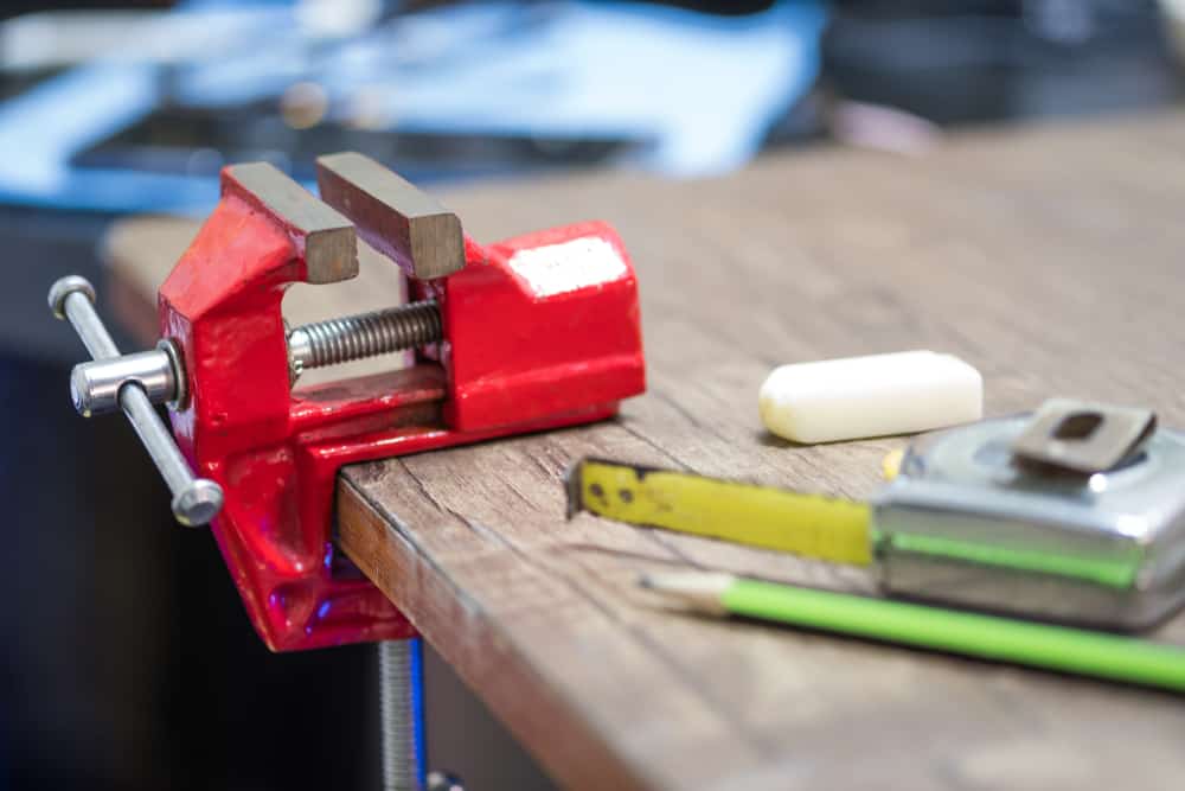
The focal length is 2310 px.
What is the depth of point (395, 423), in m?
0.45
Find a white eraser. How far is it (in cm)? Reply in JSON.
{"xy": [870, 396], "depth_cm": 44.3}
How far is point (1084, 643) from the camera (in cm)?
35.9
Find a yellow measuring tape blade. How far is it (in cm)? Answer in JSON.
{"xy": [724, 509], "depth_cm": 39.5}
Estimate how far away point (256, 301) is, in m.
0.42
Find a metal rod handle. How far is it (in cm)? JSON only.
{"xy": [138, 406], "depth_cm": 41.2}
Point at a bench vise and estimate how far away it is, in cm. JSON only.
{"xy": [301, 438], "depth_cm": 43.9}
